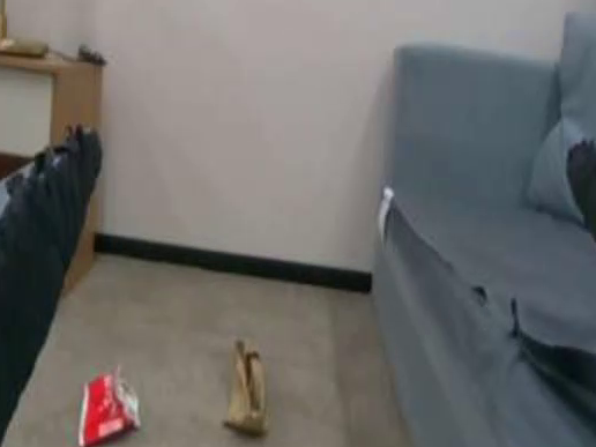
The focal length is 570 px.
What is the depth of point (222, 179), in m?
1.705
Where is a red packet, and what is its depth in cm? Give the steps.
Pixel: (107, 411)
Opposite edges: (81, 411), (139, 411)
Apparent size = 139 − 81 = 58 px
True size ≈ 10.0 cm
Distance from the camera = focal length × true size / apparent size = 570 × 10.0 / 58 = 98.3 cm
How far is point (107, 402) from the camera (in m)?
1.011
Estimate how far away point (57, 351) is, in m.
1.183
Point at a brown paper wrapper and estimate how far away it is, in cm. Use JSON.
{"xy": [245, 390], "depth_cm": 108.2}
